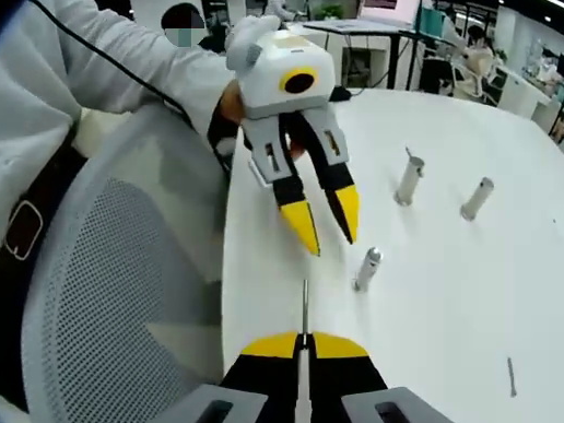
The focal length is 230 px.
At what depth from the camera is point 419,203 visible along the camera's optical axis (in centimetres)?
26.1

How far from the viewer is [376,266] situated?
0.160 metres

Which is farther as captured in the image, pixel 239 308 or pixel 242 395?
pixel 239 308

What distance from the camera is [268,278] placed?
22.4 centimetres

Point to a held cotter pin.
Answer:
(305,309)

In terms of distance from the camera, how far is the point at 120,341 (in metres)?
0.133

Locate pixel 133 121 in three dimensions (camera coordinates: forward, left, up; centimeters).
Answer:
(21.4, 17.3, 10.7)

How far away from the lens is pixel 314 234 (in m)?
0.180

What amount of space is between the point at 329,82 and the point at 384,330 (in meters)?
0.217

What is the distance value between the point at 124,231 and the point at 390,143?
39.4cm

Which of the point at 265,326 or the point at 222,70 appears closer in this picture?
the point at 265,326

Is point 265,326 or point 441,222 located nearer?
point 265,326

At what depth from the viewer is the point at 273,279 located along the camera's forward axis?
22.3 centimetres

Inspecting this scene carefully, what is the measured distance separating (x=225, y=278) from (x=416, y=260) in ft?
0.671

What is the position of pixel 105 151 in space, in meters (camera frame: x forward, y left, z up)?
(0.179, 0.180, 0.065)

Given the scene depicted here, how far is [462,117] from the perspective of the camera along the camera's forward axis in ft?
1.375

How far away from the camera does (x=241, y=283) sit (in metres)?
0.223

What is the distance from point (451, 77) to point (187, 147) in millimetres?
2414
